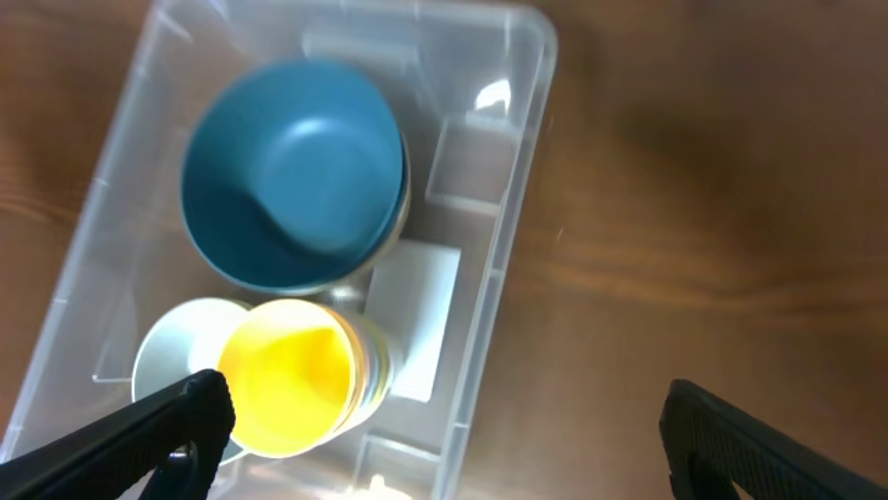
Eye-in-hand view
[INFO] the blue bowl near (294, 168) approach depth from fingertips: 29.9cm
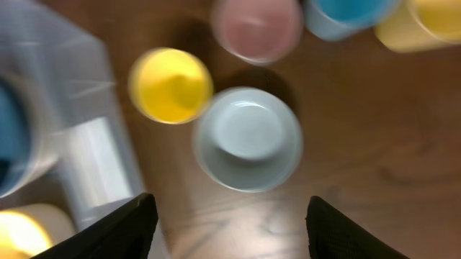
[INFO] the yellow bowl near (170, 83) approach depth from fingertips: 18.5cm
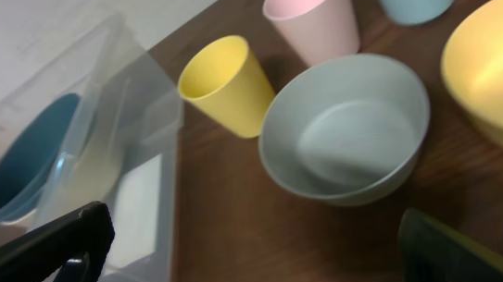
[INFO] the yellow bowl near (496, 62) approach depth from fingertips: 13.9cm
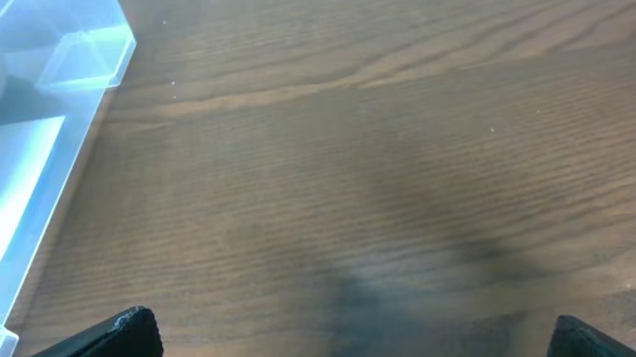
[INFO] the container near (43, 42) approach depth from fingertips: 32.0cm
